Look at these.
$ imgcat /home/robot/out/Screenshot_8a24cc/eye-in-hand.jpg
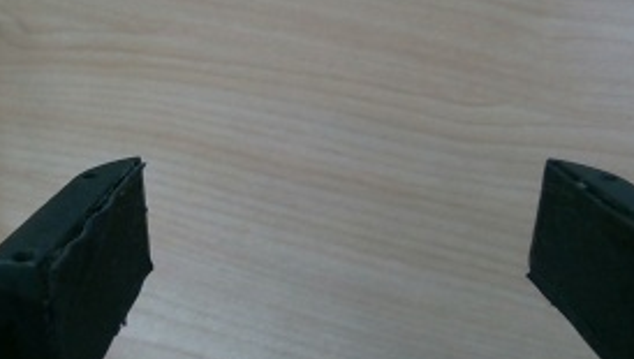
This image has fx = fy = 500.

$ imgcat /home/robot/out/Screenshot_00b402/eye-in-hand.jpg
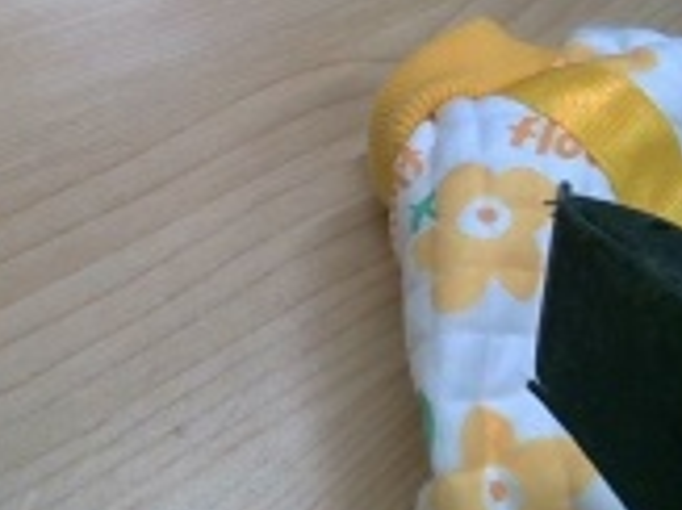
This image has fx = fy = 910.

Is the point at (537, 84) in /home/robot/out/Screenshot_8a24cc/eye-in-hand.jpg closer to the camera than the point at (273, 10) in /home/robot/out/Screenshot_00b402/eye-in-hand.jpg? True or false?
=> true
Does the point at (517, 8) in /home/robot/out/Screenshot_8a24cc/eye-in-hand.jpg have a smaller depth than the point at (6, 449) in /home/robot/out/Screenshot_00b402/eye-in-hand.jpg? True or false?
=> false
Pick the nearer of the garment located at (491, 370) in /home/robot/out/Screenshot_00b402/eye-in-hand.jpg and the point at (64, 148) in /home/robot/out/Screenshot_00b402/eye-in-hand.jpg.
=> the garment located at (491, 370) in /home/robot/out/Screenshot_00b402/eye-in-hand.jpg
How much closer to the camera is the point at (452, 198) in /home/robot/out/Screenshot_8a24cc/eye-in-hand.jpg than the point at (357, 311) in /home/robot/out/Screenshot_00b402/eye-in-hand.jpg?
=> 4.4 cm
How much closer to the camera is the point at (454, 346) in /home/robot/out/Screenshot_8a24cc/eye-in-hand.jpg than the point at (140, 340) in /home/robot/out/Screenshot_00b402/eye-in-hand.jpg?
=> 5.3 cm
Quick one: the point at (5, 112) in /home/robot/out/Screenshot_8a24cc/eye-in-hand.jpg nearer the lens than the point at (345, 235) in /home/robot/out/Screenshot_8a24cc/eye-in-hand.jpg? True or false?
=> false
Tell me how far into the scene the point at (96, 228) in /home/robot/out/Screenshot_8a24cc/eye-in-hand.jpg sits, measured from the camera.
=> 7.4 cm
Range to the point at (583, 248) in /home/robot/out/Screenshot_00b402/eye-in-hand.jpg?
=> 10.1 cm
